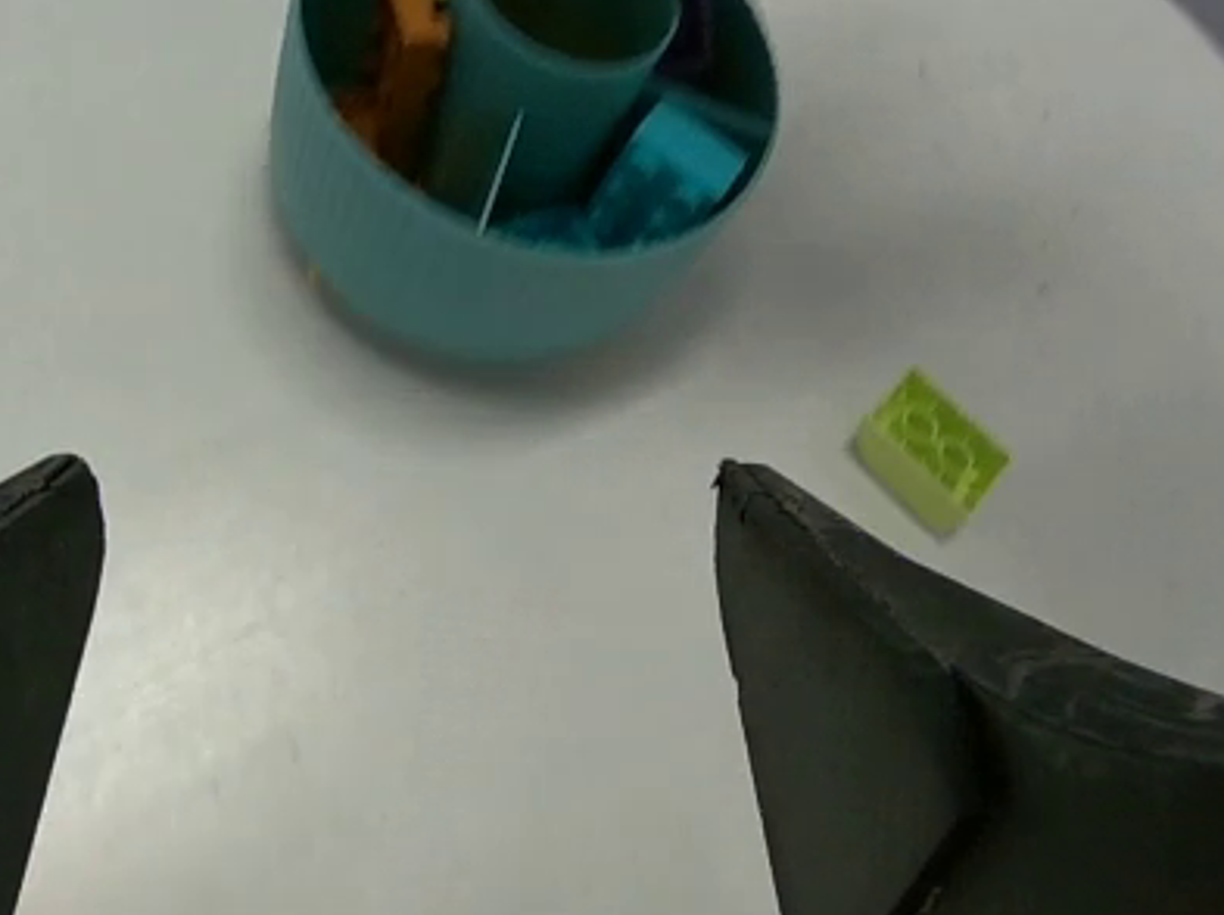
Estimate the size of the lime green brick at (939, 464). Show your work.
True size ≈ 4.6 cm
Opposite edges: (879, 409), (980, 502)
Apparent size = sqrt((980 - 879)^2 + (502 - 409)^2) = 137 px
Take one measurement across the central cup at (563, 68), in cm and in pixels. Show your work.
True size ≈ 5.7 cm
Opposite edges: (452, 31), (644, 95)
Apparent size = sqrt((644 - 452)^2 + (95 - 31)^2) = 202 px
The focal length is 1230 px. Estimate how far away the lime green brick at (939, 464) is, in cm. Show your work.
Distance = focal length * true size / apparent size = 1230 * 4.6 / 137 = 41.3 cm
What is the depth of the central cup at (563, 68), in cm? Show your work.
Distance = focal length * true size / apparent size = 1230 * 5.7 / 202 = 34.7 cm
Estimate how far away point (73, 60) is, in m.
0.427
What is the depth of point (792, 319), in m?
0.453
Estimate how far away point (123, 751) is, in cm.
33.6
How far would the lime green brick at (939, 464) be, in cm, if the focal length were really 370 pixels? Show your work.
Distance = focal length * true size / apparent size = 370 * 4.6 / 137 = 12.4 cm
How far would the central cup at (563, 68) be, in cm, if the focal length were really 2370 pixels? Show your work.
Distance = focal length * true size / apparent size = 2370 * 5.7 / 202 = 66.9 cm
